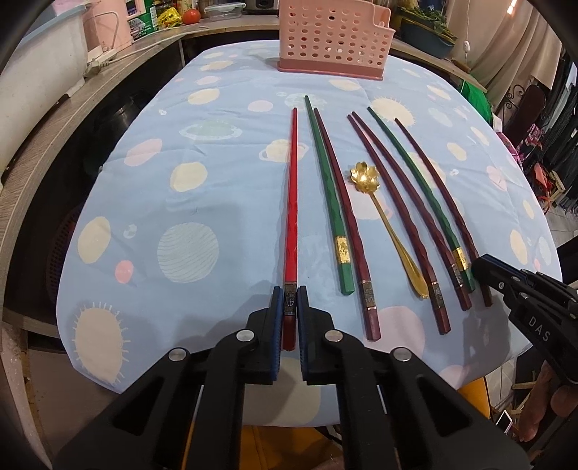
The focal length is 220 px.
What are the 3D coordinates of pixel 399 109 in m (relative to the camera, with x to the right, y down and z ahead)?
(0.152, -0.174, 0.247)

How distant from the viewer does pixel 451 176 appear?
194 millimetres

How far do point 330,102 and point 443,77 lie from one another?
30.67 inches

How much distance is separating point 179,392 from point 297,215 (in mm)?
135

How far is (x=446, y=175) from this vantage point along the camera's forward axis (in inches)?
7.66

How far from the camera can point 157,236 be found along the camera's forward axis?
0.484 ft

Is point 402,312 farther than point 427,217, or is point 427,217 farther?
point 427,217

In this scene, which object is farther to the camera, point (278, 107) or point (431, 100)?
point (431, 100)

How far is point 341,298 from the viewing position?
0.441 feet

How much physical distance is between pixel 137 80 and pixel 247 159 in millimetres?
526

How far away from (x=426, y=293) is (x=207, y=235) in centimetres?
16.1

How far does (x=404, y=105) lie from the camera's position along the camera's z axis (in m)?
0.26

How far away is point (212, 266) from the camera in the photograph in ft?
0.46

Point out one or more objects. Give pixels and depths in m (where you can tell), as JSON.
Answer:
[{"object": "gold flower-bowled spoon", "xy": [382, 213], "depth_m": 0.165}, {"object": "pink perforated plastic holder", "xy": [331, 39]}, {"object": "bright red faceted chopstick", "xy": [292, 202], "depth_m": 0.162}, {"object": "blue planet-print cloth", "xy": [202, 180], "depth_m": 0.173}]

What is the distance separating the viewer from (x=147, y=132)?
206 millimetres

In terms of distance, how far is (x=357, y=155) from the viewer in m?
0.19

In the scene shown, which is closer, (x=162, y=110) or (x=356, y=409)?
(x=356, y=409)

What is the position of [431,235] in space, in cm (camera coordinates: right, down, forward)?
(11.8, 0.0, 15.8)
